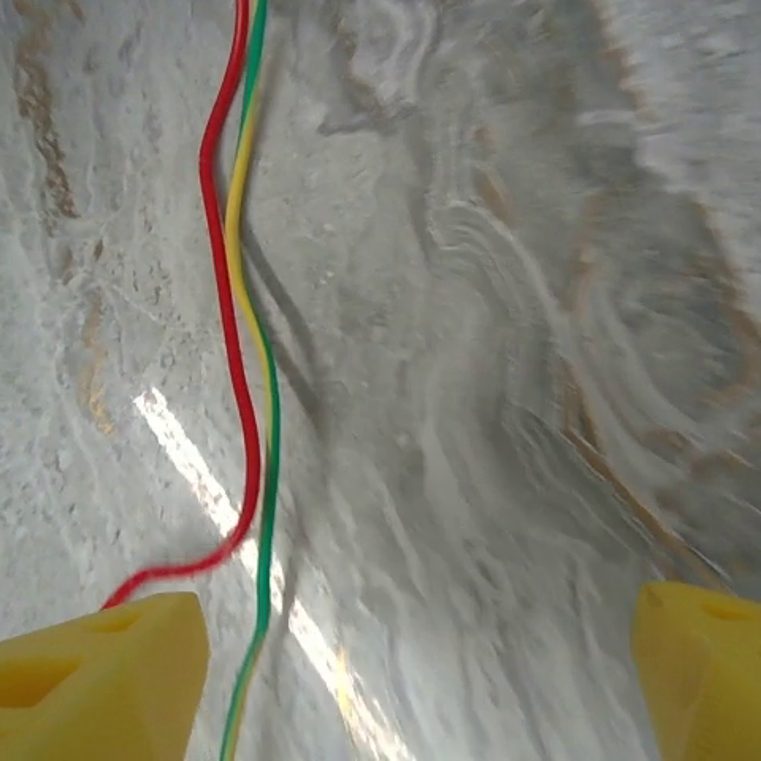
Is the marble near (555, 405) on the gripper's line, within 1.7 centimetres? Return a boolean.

false

